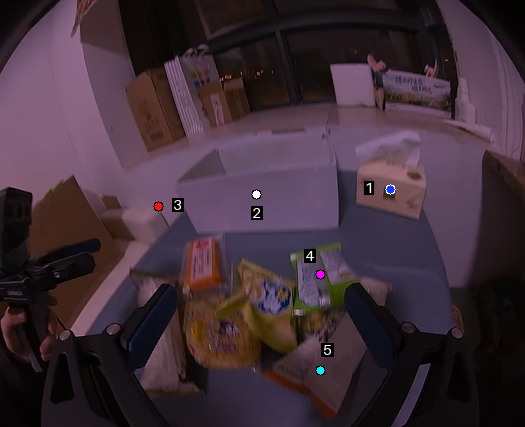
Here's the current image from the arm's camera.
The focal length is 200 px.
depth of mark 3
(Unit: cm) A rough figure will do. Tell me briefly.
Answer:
Maybe 87 centimeters.
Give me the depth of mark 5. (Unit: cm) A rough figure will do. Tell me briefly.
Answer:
Somewhere near 13 centimeters.
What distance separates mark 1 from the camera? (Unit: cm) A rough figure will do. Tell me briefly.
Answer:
Somewhere near 29 centimeters.
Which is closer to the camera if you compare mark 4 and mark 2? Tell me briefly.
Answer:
Mark 4, by the look of it.
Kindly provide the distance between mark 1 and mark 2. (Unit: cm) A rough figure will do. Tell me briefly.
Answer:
~24 centimeters
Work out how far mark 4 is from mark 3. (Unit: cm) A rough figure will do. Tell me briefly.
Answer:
Somewhere around 87 centimeters.
